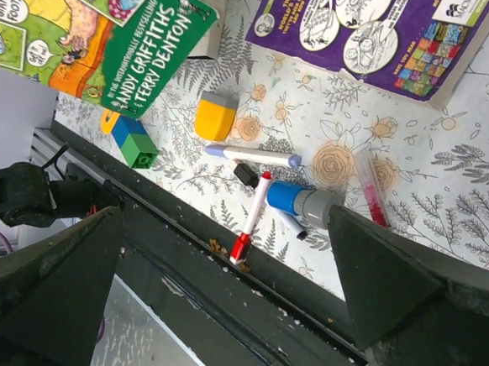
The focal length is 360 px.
What lateral offset separates the floral cloth near <476, 160> from the gripper's fingertips?
[1] right by 179 millimeters
[2] left by 179 millimeters
[1]
